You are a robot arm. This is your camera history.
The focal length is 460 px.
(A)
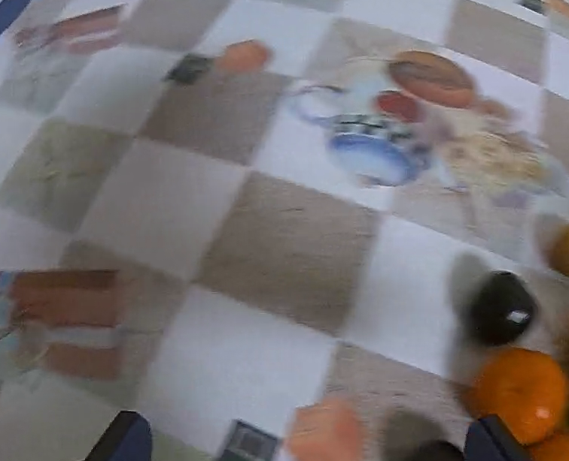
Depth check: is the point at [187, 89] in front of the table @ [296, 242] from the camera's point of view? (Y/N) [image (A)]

N

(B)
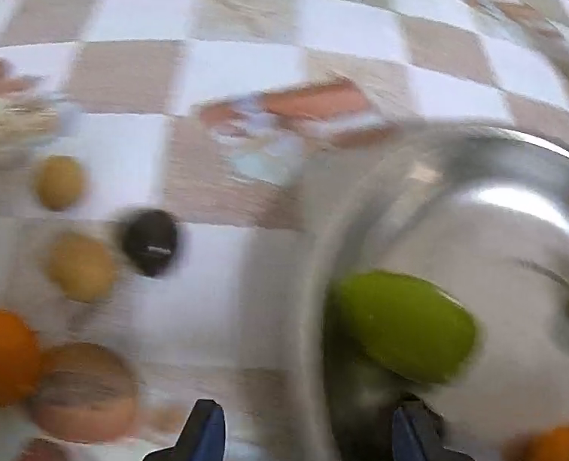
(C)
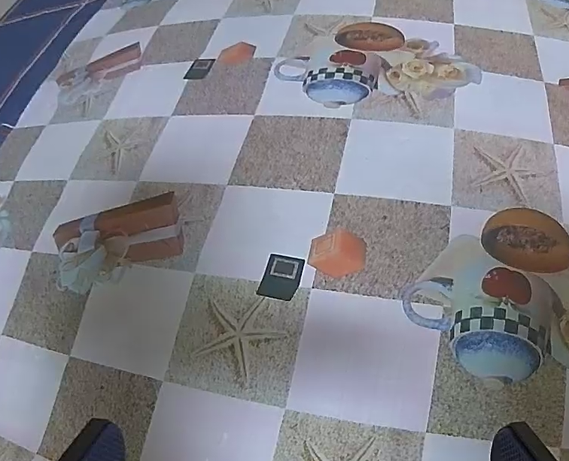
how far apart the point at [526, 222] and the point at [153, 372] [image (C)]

Roughly 21.9 cm in a straight line.

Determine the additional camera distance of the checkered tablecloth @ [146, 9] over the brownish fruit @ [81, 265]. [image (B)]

I'd say 10.2 cm.

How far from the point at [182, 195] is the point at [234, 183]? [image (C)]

Estimated: 3.4 cm.

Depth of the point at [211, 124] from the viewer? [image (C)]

The point at [211, 124] sits about 31.9 cm away.

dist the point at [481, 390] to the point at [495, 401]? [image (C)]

Around 0.8 cm.

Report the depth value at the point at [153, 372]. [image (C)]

22.8 cm.

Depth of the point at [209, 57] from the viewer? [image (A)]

Estimated at 25.5 cm.

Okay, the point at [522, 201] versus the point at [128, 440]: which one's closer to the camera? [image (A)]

The point at [128, 440], it seems.

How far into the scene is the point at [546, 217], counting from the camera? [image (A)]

I'd estimate 20.2 cm.

